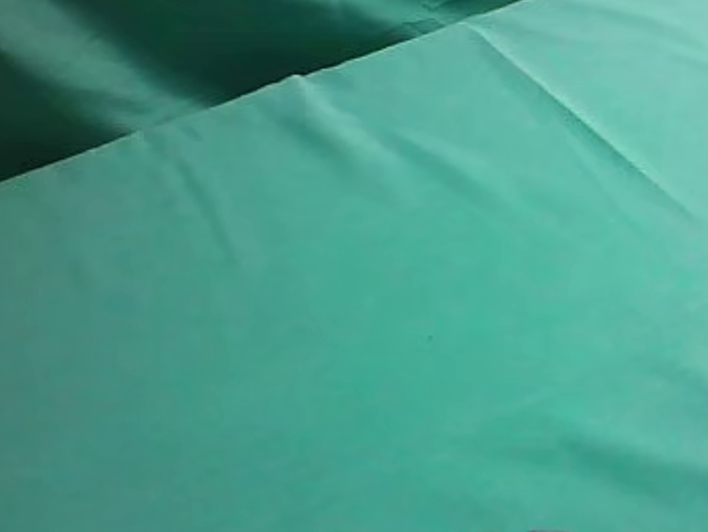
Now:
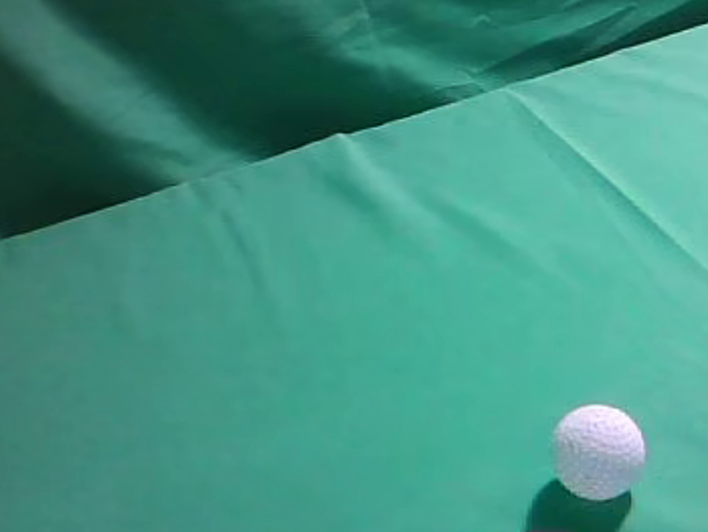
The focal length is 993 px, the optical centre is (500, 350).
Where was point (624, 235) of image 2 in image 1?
[589, 168]
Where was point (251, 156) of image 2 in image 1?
[206, 102]
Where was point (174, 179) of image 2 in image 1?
[127, 128]
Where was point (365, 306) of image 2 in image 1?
[328, 251]
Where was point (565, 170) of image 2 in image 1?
[528, 104]
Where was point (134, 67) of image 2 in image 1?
[78, 13]
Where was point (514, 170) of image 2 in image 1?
[476, 106]
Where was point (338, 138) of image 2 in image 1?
[294, 80]
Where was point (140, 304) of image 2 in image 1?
[98, 258]
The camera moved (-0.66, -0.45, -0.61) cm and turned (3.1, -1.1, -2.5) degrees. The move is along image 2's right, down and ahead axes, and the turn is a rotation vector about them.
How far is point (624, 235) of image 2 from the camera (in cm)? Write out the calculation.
Same point in image 1: (589, 168)
Lens distortion: small
With the camera's turn undone = (589, 168) rotated by (-3.1, 1.1, 2.5) degrees = (614, 227)
Shift in x = 614 − 624 = -10 px
Pixels from centre = 614 − 500 = 114 px
Depth = (focal length × move right − pixels from centre × move ahead) / shift = (993 × (-0.66) − 114 × (-0.61)) / (-10) = (-655.38 − (-69.54)) / (-10) = -585.84 / (-10) = 58.6 cm
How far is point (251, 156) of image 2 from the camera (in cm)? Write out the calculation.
Same point in image 1: (206, 102)
Lens distortion: small
With the camera's turn undone = (206, 102) rotated by (-3.1, 1.1, 2.5) degrees = (240, 148)
Shift in x = 240 − 251 = -11 px
Pixels from centre = 240 − 500 = -260 px
Depth = (focal length × move right − pixels from centre × move ahead) / shift = (993 × (-0.66) − (-260) × (-0.61)) / (-11) = (-655.38 − 158.6) / (-11) = -813.98 / (-11) = 74.0 cm
